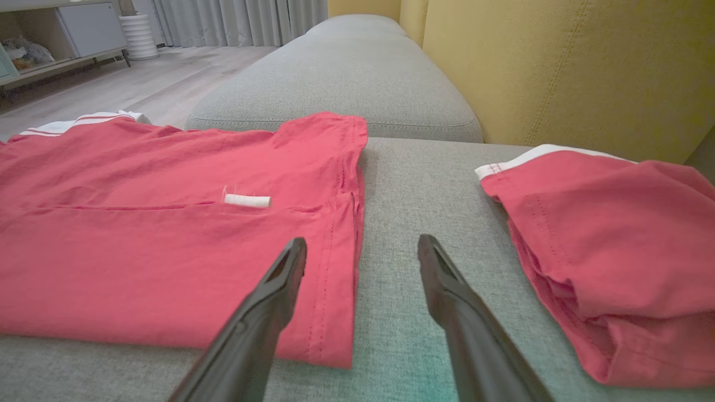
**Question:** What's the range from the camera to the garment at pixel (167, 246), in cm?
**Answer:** About 15.2 cm.

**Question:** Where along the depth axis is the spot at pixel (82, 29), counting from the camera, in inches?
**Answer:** About 75.0 in.

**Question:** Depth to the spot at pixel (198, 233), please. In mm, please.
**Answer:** About 158 mm.

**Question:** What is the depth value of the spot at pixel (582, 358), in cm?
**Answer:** About 11.4 cm.

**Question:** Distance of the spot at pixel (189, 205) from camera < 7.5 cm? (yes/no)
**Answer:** No.

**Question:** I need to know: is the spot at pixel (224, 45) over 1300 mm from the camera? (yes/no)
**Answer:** Yes.

